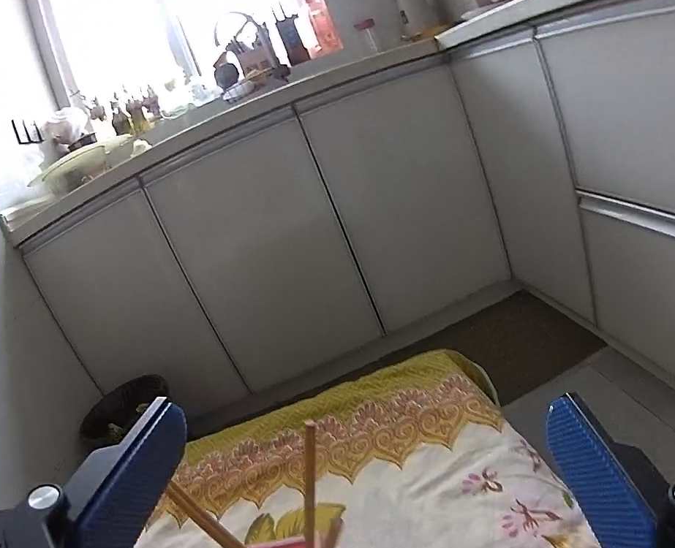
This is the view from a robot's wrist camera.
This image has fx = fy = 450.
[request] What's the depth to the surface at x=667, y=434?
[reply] approx. 636 mm
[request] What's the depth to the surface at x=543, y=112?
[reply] approx. 749 mm
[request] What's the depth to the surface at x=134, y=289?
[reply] approx. 1060 mm
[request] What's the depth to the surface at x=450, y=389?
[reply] approx. 571 mm
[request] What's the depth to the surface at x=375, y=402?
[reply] approx. 604 mm
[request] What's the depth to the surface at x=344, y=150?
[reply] approx. 1052 mm
